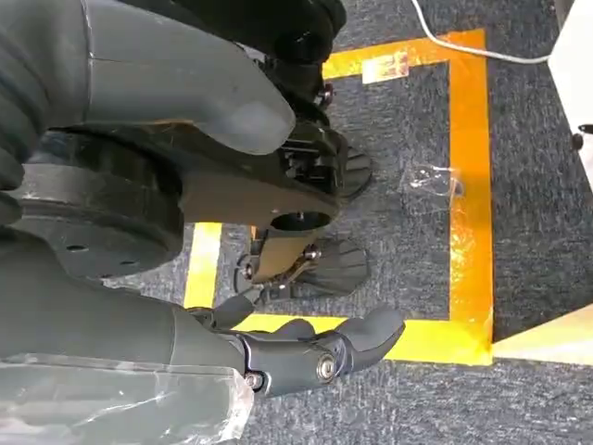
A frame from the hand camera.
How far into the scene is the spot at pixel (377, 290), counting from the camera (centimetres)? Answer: ~64.5 centimetres
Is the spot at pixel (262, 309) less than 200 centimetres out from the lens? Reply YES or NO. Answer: YES
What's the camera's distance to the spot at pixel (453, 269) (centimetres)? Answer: ~61.7 centimetres
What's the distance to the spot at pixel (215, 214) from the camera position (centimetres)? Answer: ~27.7 centimetres
